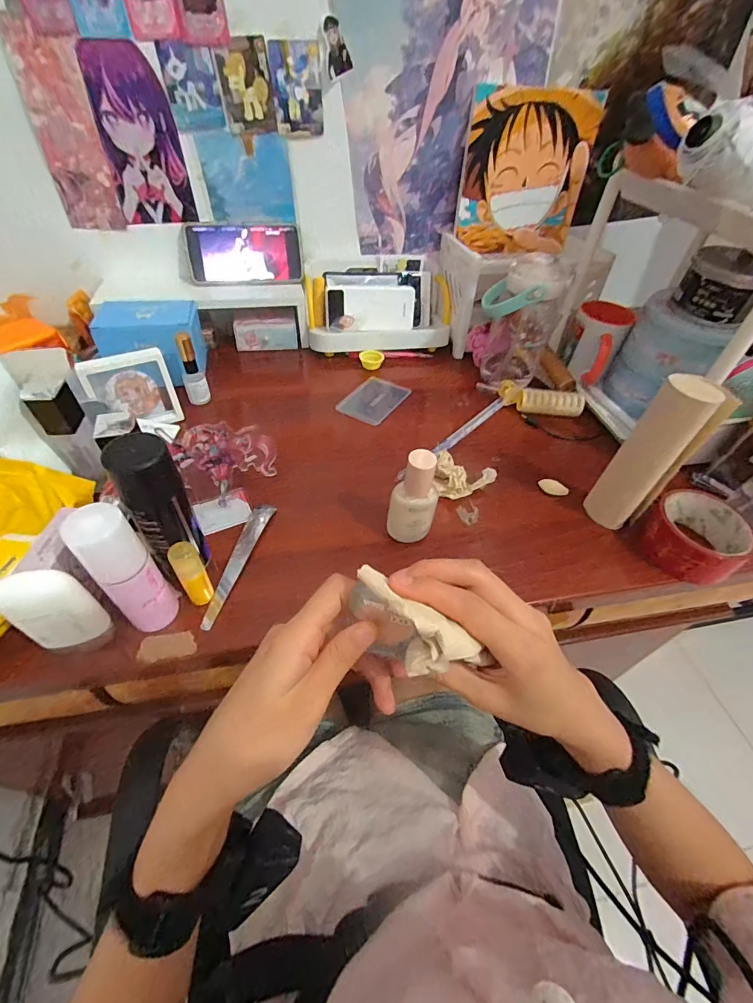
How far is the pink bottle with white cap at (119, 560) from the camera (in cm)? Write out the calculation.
Edge pixels: (79, 507), (162, 629)
Real size ~ 11.1 cm
Size in the image = sqrt((162 - 79)**2 + (629 - 507)**2) = 148 px
Focal length ~ 420 px
Distance = focal length * real size / size in the image = 420 * 11.1 / 148 = 31.5 cm
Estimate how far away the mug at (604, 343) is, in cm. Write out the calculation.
Edge pixels: (623, 306), (577, 383)
Real size ~ 13.7 cm
Size in the image = sqrt((623 - 577)**2 + (383 - 306)**2) = 90 px
Distance = focal length * real size / size in the image = 420 * 13.7 / 90 = 63.9 cm
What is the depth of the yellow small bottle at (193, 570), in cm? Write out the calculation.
Edge pixels: (176, 543), (207, 605)
Real size ~ 5.8 cm
Size in the image = sqrt((207 - 176)**2 + (605 - 543)**2) = 69 px
Distance = focal length * real size / size in the image = 420 * 5.8 / 69 = 35.3 cm
